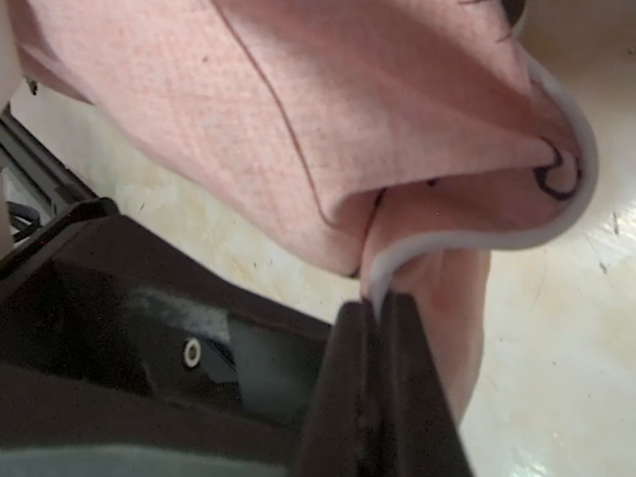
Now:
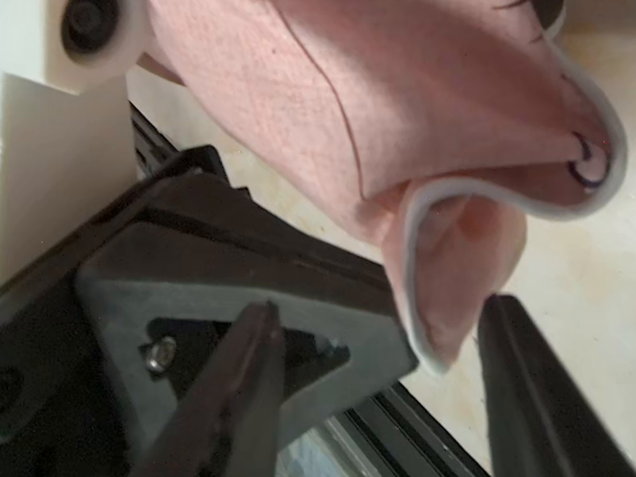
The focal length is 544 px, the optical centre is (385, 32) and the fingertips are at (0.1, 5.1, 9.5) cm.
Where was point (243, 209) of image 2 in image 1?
[158, 259]
